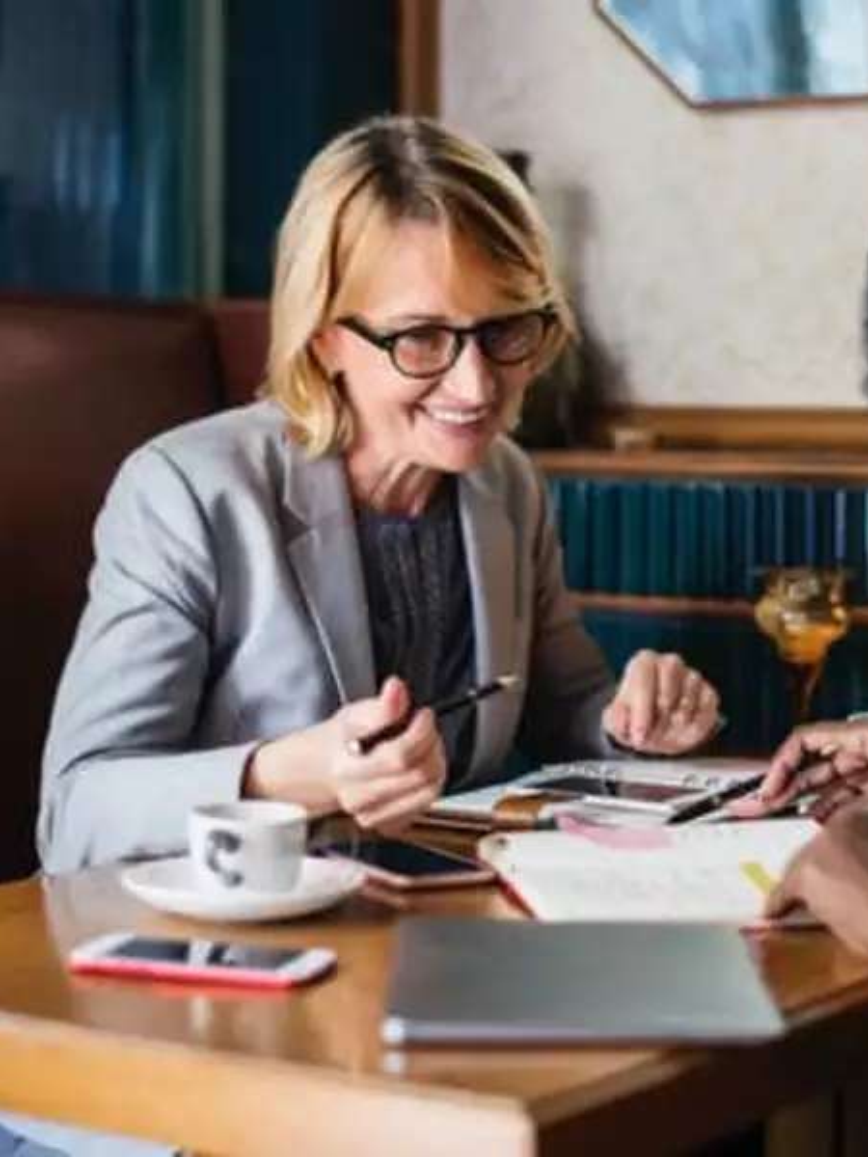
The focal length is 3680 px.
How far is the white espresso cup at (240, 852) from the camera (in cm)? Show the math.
Opposite edges: (187, 846), (306, 846)
Real span across the line of sight: about 7.1 cm
Span in pixels = 306 - 187 = 119 px
Depth = focal length * real span / span in pixels = 3680 * 7.1 / 119 = 219.6 cm
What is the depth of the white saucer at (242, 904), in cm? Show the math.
Opposite edges: (119, 883), (365, 883)
Real span across the line of sight: about 14.7 cm
Span in pixels = 365 - 119 = 246 px
Depth = focal length * real span / span in pixels = 3680 * 14.7 / 246 = 219.9 cm
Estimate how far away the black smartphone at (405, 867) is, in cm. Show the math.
Opposite edges: (316, 848), (488, 885)
Real span across the line of sight: about 11.2 cm
Span in pixels = sqrt((488 - 316)^2 + (885 - 848)^2) = 176 px
Depth = focal length * real span / span in pixels = 3680 * 11.2 / 176 = 234.2 cm
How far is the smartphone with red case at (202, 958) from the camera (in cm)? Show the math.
Opposite edges: (70, 952), (330, 973)
Real span across the line of sight: about 14.6 cm
Span in pixels = sqrt((330 - 70)^2 + (973 - 952)^2) = 261 px
Depth = focal length * real span / span in pixels = 3680 * 14.6 / 261 = 205.9 cm
